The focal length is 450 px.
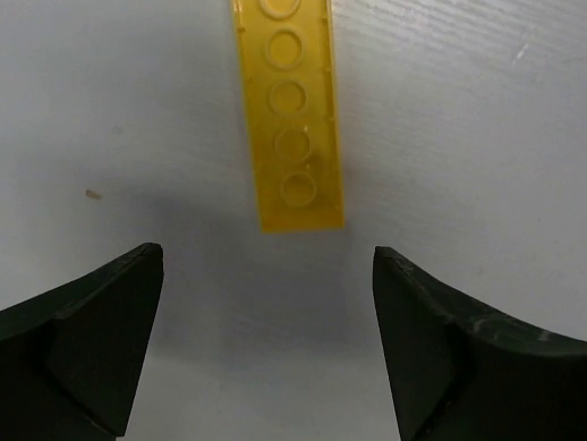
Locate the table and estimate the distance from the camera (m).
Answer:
(518, 98), 0.155 m

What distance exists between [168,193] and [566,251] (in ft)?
0.52

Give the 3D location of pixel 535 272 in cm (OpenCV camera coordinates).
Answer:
(9.6, 2.1, 18.0)

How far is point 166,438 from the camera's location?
223 millimetres

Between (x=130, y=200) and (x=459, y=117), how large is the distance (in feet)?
0.42

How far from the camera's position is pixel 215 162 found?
169mm

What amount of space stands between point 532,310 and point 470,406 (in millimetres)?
133

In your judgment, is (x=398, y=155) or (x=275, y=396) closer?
(x=398, y=155)

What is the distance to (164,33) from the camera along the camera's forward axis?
0.15 meters

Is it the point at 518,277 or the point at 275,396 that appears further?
the point at 275,396

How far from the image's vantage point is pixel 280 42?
0.14 meters

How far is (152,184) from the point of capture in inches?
6.82

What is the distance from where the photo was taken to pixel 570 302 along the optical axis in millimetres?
184

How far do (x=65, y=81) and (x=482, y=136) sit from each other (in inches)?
6.07

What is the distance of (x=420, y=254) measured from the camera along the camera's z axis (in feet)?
0.59

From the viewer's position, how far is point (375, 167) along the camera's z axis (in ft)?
0.55

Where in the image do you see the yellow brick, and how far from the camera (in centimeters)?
(288, 98), 14.8 centimeters

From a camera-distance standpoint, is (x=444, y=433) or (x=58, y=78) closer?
(x=444, y=433)

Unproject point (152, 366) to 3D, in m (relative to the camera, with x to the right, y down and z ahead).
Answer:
(-0.066, 0.068, 0.207)
